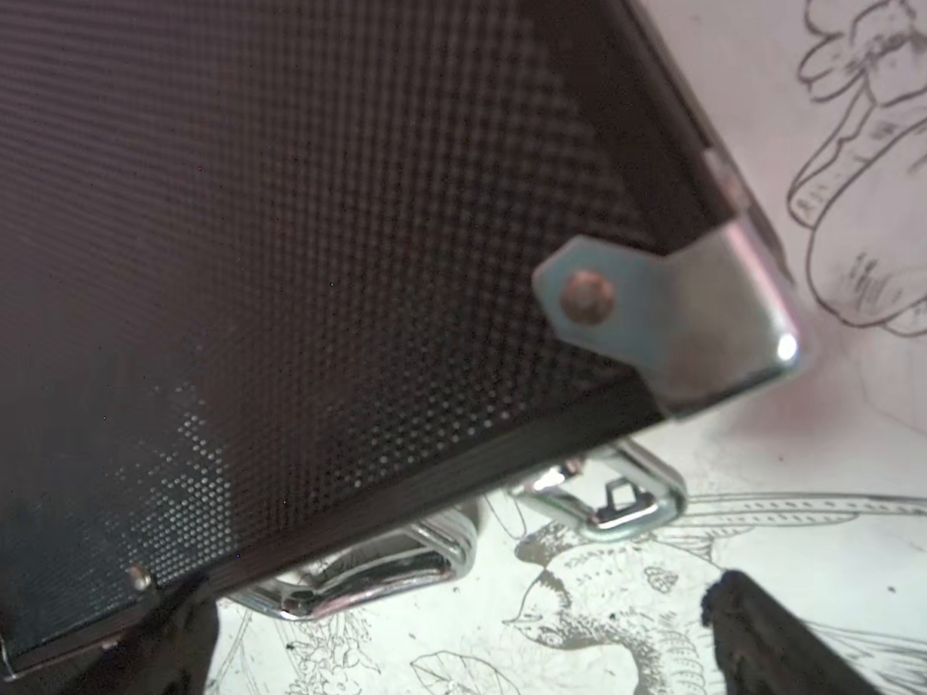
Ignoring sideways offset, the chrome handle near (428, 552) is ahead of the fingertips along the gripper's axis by 52 mm.
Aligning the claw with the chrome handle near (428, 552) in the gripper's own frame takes 12 mm left and 48 mm down.
